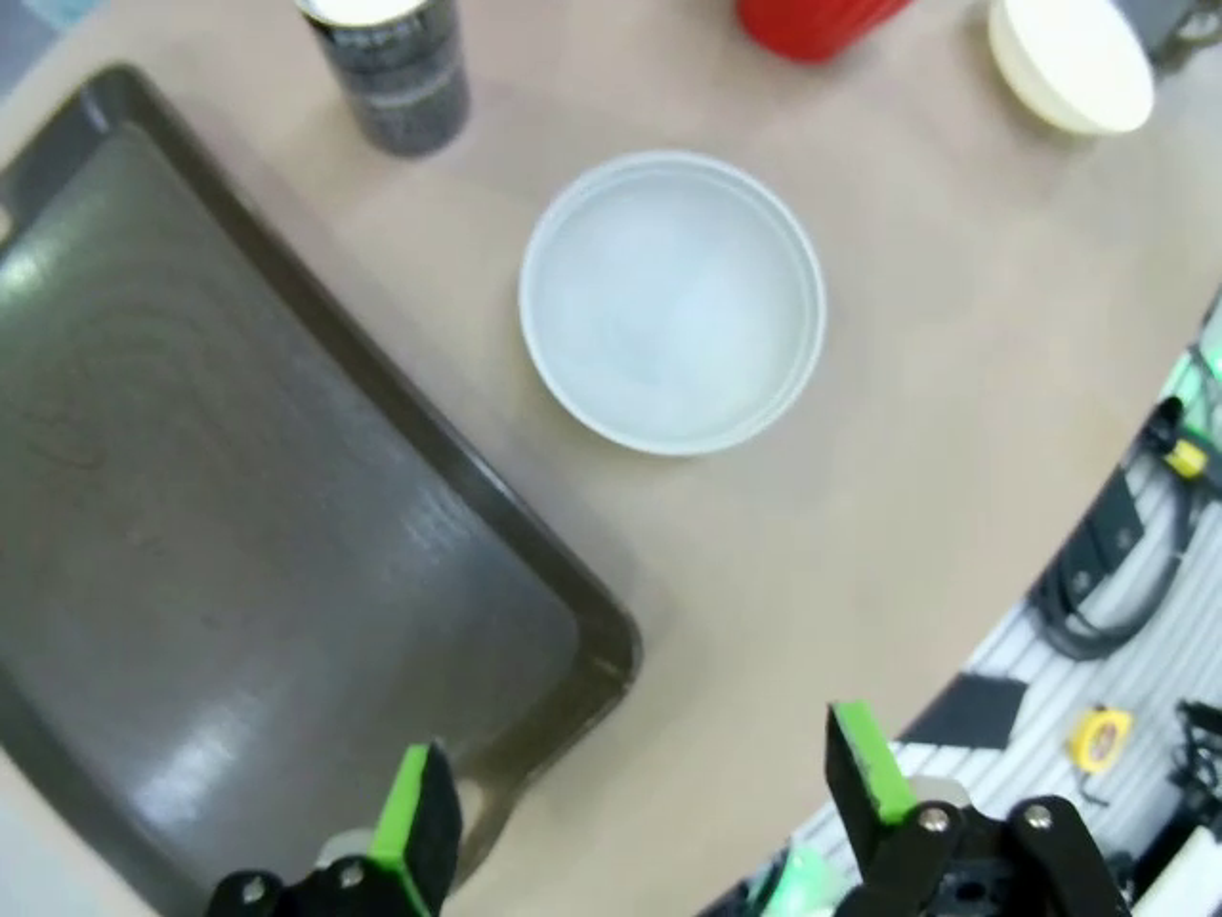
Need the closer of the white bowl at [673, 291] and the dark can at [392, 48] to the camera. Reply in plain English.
The dark can, I think.
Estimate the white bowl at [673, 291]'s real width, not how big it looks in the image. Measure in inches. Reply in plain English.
About 4.5 in.
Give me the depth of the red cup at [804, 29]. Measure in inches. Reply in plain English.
10.2 in or so.
